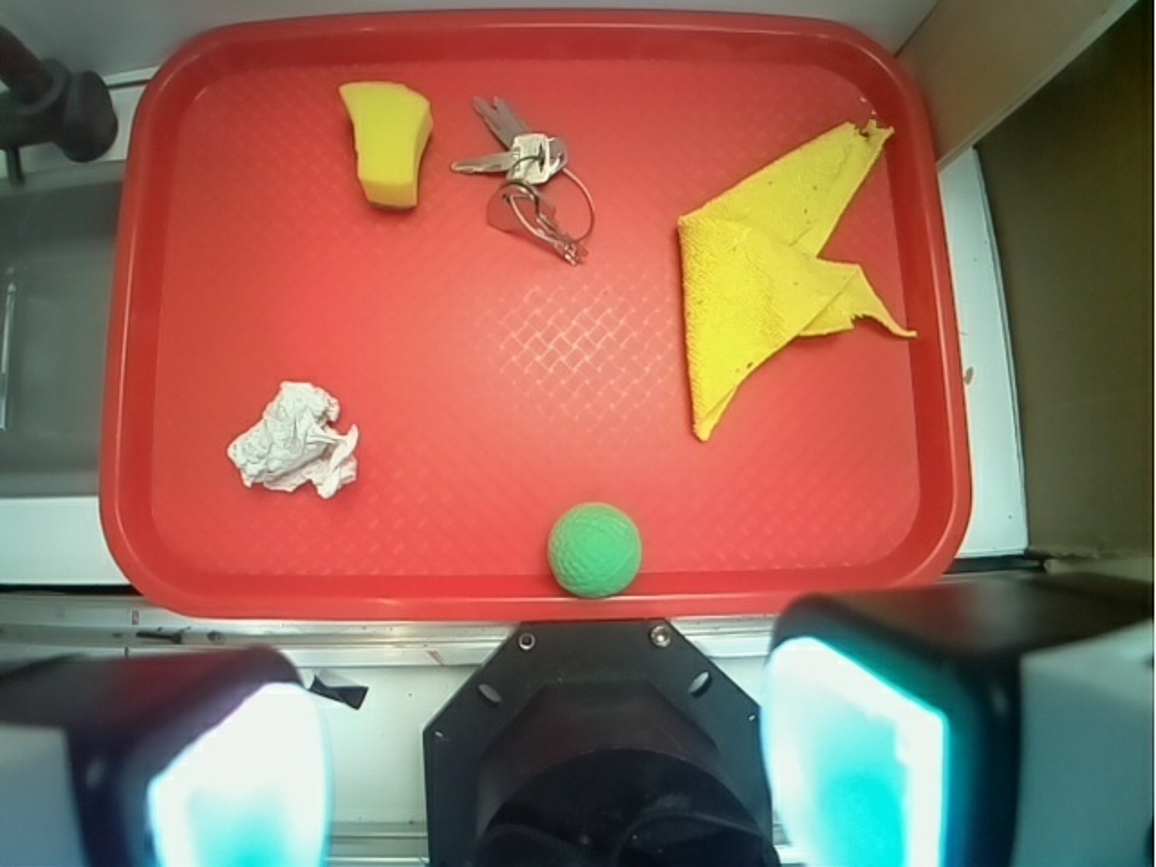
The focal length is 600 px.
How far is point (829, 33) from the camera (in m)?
0.32
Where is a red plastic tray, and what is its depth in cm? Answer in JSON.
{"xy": [542, 578], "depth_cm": 30.7}
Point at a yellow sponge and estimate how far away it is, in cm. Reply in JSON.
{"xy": [385, 141], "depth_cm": 31.1}
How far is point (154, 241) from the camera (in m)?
0.32
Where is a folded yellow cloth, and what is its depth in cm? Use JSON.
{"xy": [770, 271], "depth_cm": 32.1}
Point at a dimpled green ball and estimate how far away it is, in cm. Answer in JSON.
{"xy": [595, 548], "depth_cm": 28.3}
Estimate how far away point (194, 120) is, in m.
0.33
